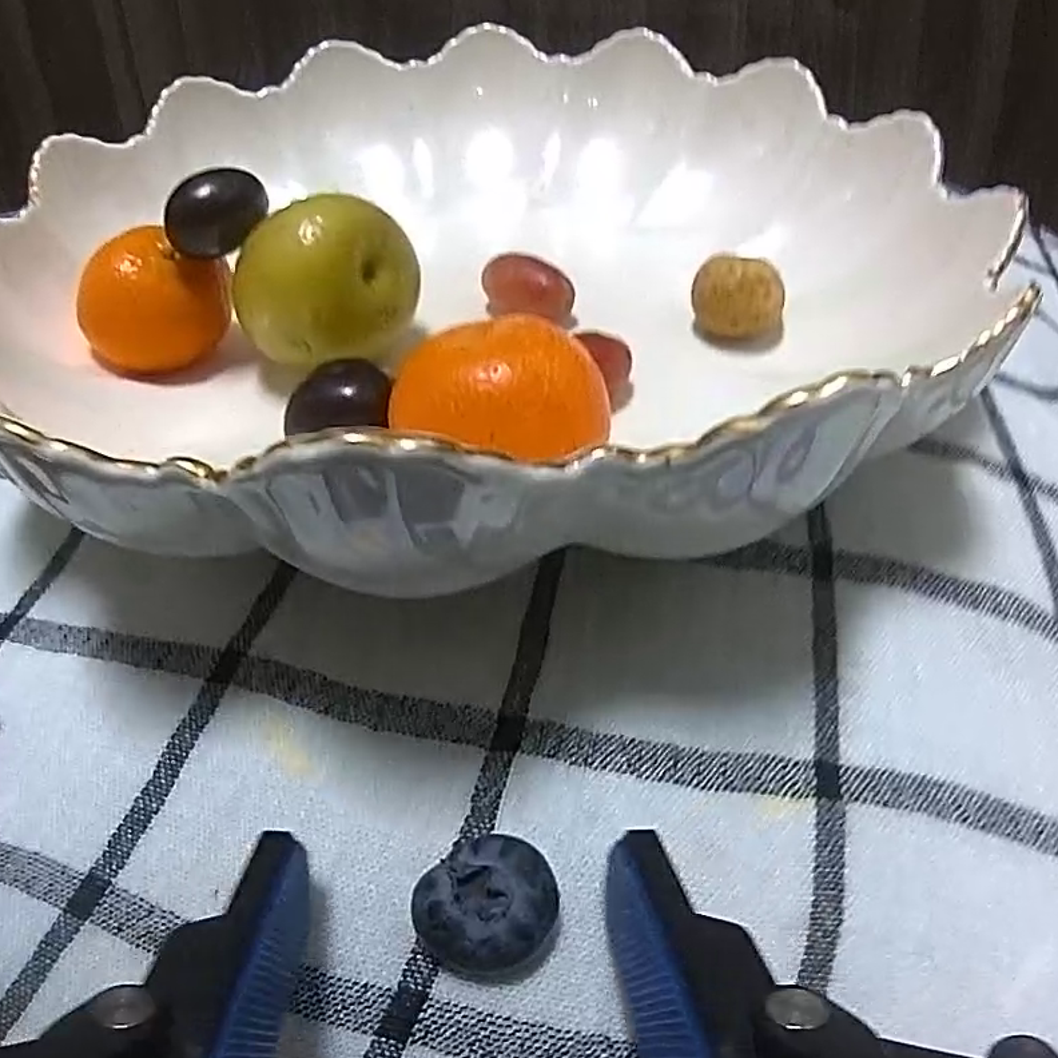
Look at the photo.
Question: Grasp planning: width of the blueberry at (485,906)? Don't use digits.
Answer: two centimetres

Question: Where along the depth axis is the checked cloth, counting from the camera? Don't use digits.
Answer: thirteen centimetres

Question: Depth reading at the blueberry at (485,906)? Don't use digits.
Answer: eleven centimetres

